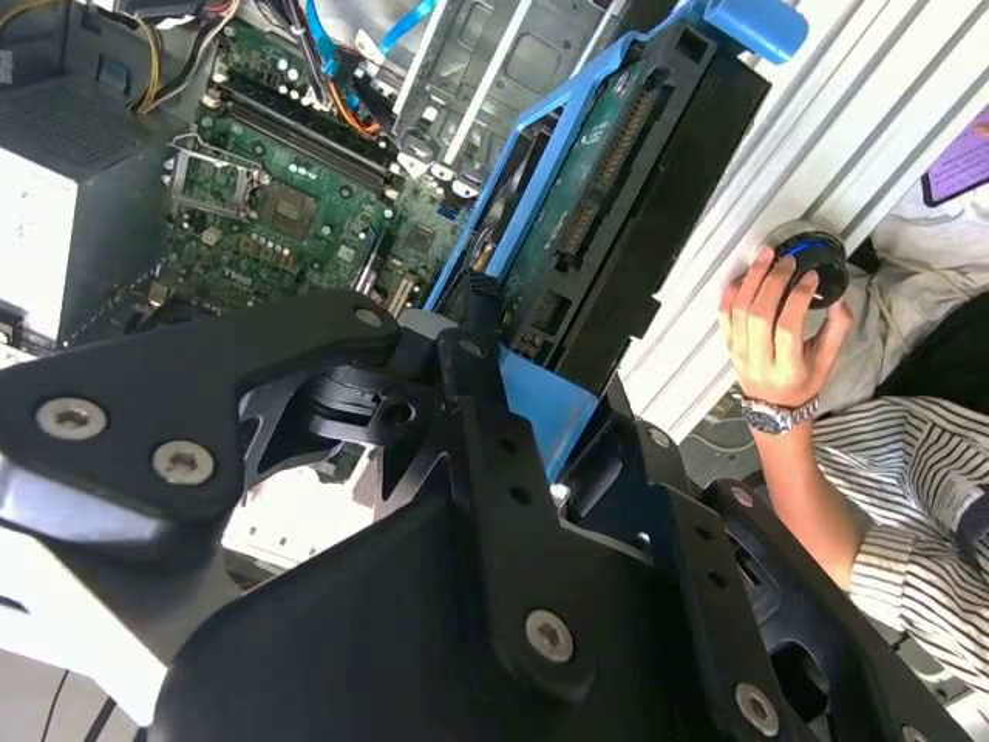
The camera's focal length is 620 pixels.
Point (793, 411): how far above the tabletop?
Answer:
roughly 5.2 cm
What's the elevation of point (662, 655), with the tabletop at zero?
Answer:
roughly 46.6 cm
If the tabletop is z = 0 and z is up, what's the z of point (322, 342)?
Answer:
roughly 42.7 cm
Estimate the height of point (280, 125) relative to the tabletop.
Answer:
roughly 1.7 cm
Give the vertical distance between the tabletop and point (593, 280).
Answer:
roughly 39.4 cm
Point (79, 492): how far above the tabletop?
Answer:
roughly 46.8 cm
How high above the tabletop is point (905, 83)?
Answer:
roughly 0.0 cm
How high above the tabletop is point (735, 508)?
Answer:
roughly 42.8 cm
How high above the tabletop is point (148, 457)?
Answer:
roughly 46.1 cm
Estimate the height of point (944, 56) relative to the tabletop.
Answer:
roughly 0.0 cm
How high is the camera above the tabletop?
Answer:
roughly 50.8 cm
